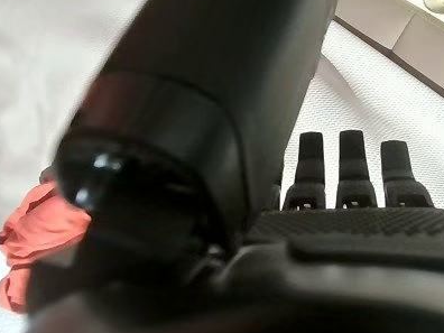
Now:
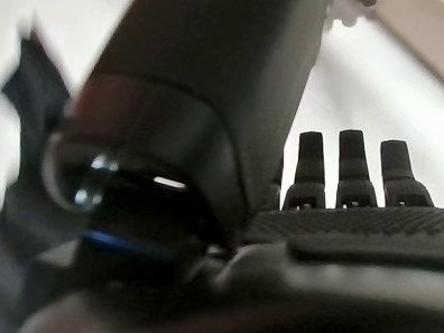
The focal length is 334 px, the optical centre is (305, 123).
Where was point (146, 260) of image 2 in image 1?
on the gripper
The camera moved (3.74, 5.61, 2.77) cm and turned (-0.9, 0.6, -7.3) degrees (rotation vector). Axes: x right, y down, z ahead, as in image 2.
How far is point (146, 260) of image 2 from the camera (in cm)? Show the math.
Same point in image 1: it moves with the camera, so can't triangulate
Depth by eye ~ 5.1 cm
